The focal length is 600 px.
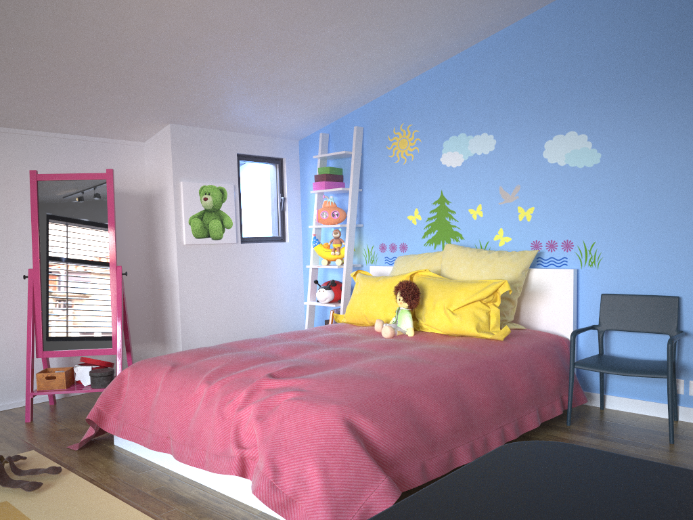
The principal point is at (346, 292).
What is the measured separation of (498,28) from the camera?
145 inches

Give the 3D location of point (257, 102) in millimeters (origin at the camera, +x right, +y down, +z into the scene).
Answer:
(-606, -1296, 4080)

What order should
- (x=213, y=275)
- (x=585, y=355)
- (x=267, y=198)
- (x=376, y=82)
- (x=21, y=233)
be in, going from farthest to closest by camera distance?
(x=267, y=198)
(x=213, y=275)
(x=376, y=82)
(x=21, y=233)
(x=585, y=355)

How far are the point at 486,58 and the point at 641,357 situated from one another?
2046 mm

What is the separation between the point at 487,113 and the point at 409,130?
62cm

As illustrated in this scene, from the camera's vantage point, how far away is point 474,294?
3268 millimetres

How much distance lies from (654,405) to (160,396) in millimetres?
2600

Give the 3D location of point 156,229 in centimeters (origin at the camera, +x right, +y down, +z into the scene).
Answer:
(-139, -47, 438)

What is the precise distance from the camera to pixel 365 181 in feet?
15.0

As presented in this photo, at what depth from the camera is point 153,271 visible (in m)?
4.47

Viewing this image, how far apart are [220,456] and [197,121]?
272 centimetres

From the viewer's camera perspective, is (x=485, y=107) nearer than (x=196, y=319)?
Yes

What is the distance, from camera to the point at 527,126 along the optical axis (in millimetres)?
3658

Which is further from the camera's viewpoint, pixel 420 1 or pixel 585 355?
pixel 585 355

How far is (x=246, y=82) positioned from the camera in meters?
3.75

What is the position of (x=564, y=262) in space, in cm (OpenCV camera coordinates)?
(130, -18, 357)

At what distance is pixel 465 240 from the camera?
4.02 m

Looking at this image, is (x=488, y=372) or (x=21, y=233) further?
(x=21, y=233)

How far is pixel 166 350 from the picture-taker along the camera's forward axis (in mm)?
4436

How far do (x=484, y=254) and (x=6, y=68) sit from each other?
2.79m

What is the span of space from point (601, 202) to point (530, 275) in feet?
1.89

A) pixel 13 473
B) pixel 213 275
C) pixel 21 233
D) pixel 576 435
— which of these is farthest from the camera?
pixel 213 275

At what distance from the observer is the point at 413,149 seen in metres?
4.25
